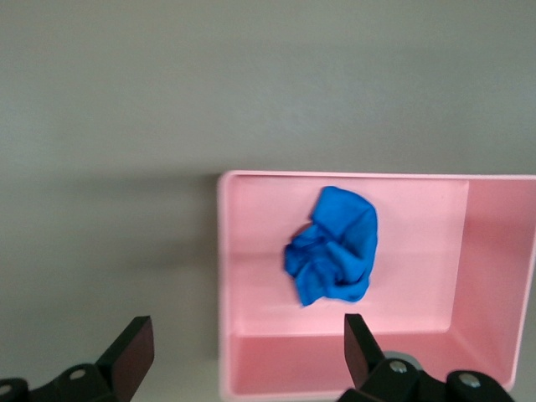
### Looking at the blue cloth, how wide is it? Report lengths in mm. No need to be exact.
105 mm

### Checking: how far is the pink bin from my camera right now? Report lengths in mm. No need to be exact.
437 mm

